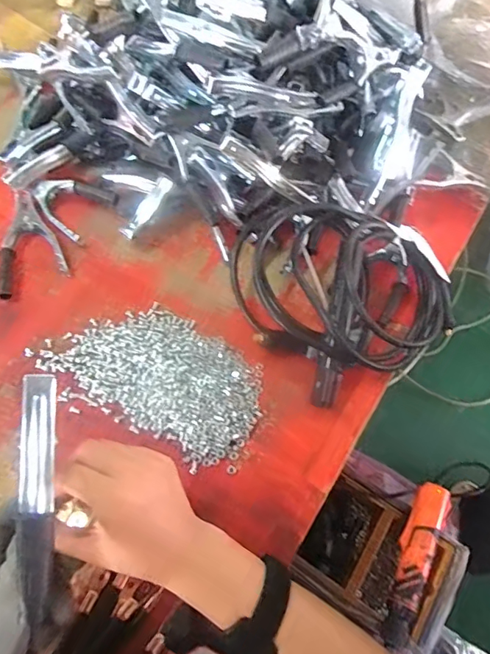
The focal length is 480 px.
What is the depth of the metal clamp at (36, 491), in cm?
30.3
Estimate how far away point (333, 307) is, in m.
0.536
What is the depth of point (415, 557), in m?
0.685
